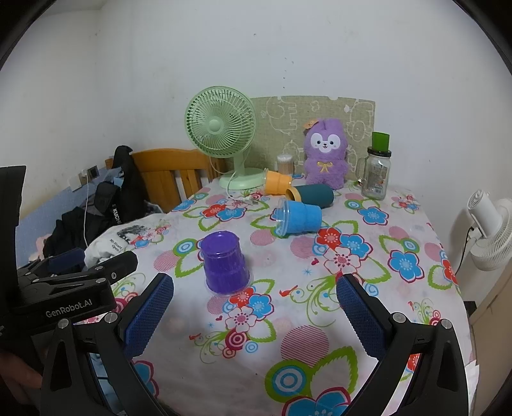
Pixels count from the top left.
**If the image is turned a quarter turn counterclockwise, does the blue cup at (296, 217) end up lower or higher than the green fan at (219, 116)?**
higher

**Viewed upside down, would the green fan at (219, 116) look higher in the photo than the purple cup at (226, 272)?**
no

**If the robot collected items in top-down order as shown in the photo, which of the purple plush toy at (326, 166) or the purple cup at (226, 272) would be collected later?**
the purple cup

**A bar sliding in from the left side of the image would reach which one last, the purple plush toy at (326, 166) or the green fan at (219, 116)?**
the purple plush toy

